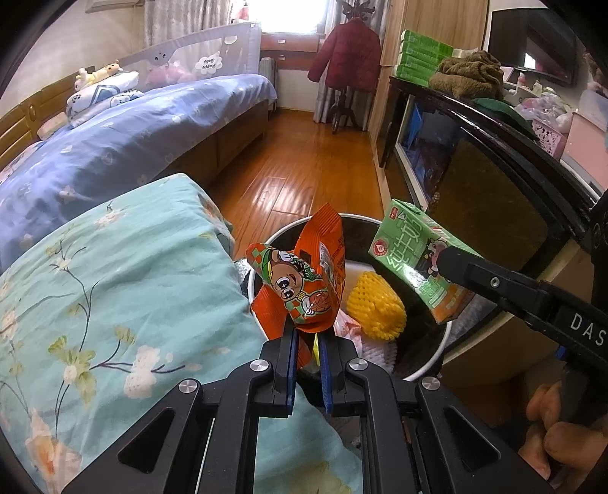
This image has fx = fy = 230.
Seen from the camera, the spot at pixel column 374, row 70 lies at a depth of 140 cm.
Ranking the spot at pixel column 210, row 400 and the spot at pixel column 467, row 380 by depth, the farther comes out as the spot at pixel column 467, row 380.
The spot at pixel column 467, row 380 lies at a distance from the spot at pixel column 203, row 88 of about 130 cm.
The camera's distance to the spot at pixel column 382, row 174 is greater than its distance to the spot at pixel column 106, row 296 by 102 cm.
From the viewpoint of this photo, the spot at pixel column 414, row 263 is 15 cm away.
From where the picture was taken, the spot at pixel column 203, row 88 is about 74 cm away.
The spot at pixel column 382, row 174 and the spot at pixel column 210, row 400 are 130 cm apart.
